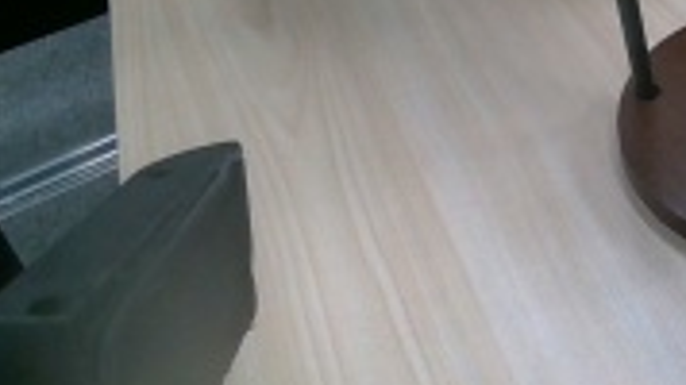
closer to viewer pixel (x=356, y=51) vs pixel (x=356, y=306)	pixel (x=356, y=306)
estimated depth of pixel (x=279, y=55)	36.5 centimeters
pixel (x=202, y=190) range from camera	9.2 centimeters
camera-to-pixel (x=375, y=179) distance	30.0 centimeters
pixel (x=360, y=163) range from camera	30.7 centimeters
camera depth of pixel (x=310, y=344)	26.4 centimeters
